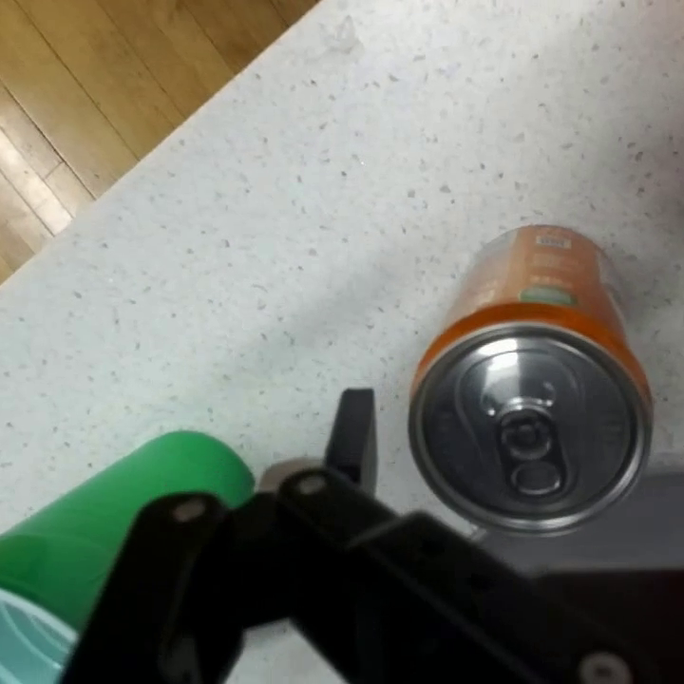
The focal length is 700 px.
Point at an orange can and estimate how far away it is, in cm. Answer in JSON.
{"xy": [533, 405], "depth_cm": 15.2}
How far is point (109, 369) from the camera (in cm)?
28.6
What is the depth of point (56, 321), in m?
0.282
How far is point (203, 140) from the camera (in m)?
0.249
